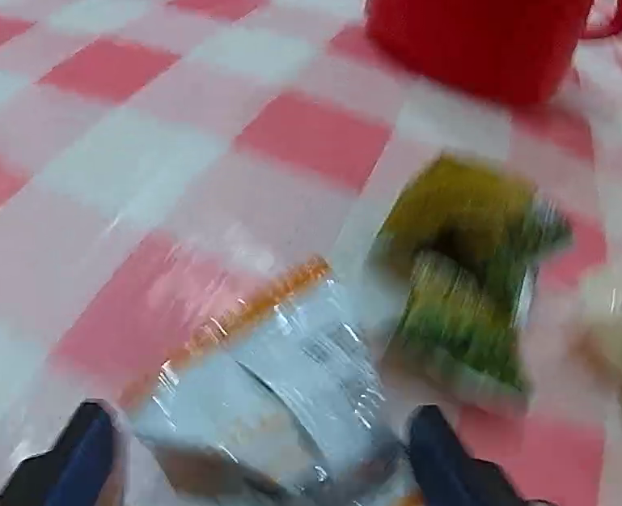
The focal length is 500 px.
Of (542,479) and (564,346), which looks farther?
(564,346)

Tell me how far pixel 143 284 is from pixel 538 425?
0.431 ft

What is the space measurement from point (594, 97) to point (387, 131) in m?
0.211

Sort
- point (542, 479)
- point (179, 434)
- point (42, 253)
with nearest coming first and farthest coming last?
point (179, 434)
point (542, 479)
point (42, 253)

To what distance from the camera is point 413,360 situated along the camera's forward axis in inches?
5.76

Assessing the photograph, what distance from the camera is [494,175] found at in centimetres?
15.6

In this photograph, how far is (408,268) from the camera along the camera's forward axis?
0.160 m

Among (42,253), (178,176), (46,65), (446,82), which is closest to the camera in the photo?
(42,253)

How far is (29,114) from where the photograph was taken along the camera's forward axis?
0.194 metres

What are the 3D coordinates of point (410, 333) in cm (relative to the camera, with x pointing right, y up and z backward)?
(2.8, -2.3, -13.9)

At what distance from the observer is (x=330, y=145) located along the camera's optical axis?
8.22 inches

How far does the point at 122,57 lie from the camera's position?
9.25 inches

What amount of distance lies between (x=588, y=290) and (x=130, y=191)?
0.542ft

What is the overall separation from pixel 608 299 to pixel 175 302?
14.3cm

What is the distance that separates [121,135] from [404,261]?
12.4 centimetres

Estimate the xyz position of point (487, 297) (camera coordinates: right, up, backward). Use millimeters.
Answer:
(52, -13, -140)

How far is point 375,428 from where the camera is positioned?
0.105 m

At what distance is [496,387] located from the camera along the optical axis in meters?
0.133

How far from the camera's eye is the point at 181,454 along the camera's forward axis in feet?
0.302

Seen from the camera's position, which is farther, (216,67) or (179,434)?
(216,67)

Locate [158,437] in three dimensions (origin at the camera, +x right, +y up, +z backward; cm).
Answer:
(-2.9, -3.6, -8.9)

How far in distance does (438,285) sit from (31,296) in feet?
0.407

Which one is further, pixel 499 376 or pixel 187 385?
pixel 499 376
